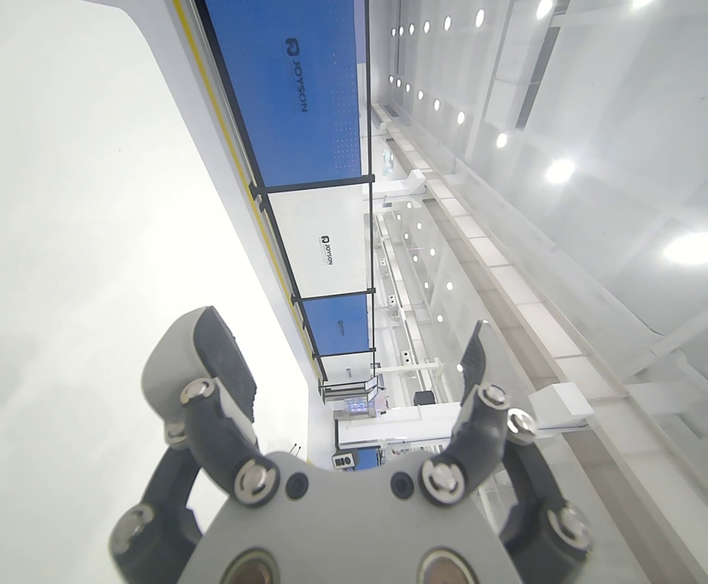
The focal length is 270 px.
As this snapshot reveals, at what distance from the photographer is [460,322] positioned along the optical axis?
440.2 cm

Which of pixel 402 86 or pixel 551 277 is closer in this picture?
pixel 551 277

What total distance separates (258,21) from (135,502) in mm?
2368

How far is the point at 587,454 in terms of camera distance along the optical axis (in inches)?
91.31

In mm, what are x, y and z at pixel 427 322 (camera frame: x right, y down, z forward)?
(1783, 393, 5429)

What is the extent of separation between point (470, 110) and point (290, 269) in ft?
11.776

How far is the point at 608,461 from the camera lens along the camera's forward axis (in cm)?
210.8

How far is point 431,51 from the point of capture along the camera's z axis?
4325 millimetres

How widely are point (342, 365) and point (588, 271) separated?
3.031 meters

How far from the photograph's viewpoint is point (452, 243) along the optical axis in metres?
4.569

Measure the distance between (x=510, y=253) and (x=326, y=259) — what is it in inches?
100.24

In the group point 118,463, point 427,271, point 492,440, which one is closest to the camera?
point 492,440

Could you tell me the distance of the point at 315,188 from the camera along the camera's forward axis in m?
2.088

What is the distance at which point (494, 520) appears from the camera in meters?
3.610

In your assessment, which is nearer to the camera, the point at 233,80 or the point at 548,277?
the point at 233,80

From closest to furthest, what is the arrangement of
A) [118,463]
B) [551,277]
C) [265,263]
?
1. [118,463]
2. [265,263]
3. [551,277]

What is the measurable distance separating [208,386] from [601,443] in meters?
3.399

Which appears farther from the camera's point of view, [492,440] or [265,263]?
[265,263]

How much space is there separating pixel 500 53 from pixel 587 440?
434.7cm

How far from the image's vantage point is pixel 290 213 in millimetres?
2221

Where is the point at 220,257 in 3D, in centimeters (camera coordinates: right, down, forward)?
(-21.7, -8.3, 45.3)

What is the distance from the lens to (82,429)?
188 millimetres

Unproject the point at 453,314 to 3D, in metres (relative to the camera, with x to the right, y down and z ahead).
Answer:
(1.954, 0.192, 4.538)
